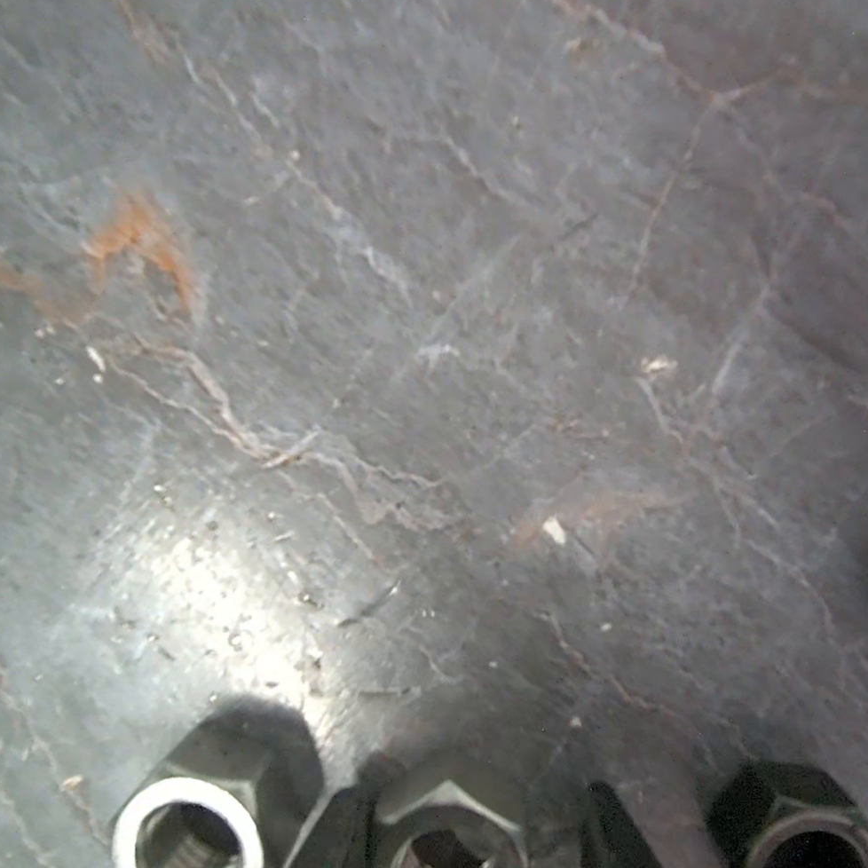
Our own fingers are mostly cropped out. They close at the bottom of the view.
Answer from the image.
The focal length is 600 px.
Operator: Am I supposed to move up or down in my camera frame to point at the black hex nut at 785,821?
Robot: up
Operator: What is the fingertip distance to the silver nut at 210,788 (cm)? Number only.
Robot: 4
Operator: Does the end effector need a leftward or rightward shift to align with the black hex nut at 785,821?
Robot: right
